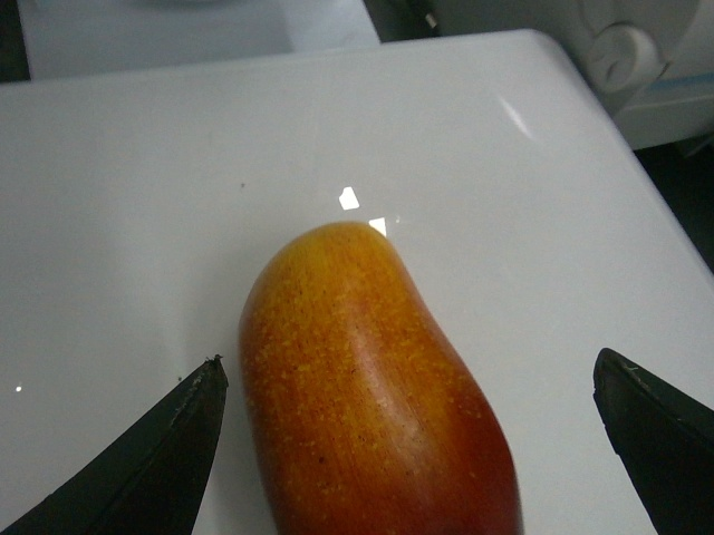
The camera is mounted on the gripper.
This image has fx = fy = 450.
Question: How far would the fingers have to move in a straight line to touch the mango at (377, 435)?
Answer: 0.6 inches

